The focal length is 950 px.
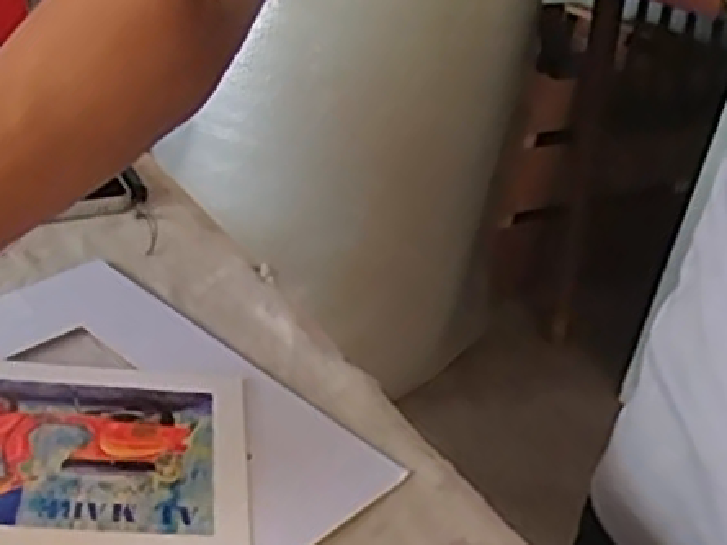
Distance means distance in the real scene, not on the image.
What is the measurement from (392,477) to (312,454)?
0.04 metres

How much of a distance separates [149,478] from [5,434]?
0.230ft

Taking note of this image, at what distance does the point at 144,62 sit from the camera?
1.252 ft

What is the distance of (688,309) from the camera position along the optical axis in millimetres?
497

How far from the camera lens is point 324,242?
1536 mm

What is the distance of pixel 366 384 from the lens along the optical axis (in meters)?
0.49

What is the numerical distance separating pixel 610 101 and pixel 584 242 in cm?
29.8

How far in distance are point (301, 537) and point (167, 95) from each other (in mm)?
194

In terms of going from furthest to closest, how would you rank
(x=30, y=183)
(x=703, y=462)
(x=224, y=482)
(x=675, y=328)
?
(x=675, y=328), (x=703, y=462), (x=224, y=482), (x=30, y=183)

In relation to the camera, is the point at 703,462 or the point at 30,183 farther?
the point at 703,462

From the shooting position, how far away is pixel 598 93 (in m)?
2.02

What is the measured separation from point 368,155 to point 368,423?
1076 mm

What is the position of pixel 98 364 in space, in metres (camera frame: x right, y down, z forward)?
(-0.134, 0.047, 0.466)

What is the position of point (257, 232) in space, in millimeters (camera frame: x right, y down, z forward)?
(-165, -61, 1436)

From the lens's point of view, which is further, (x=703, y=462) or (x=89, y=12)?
(x=703, y=462)

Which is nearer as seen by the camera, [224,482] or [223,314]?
[224,482]

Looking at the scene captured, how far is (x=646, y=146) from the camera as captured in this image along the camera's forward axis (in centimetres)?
213.2

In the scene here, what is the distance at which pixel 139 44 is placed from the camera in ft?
1.24

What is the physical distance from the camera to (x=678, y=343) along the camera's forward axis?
0.50 m

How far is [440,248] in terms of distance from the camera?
1693 mm

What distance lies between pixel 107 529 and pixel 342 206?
1176 millimetres

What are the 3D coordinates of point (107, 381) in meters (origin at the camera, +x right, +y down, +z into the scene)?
(-0.127, 0.054, 0.455)

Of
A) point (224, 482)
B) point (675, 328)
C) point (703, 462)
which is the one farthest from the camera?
point (675, 328)
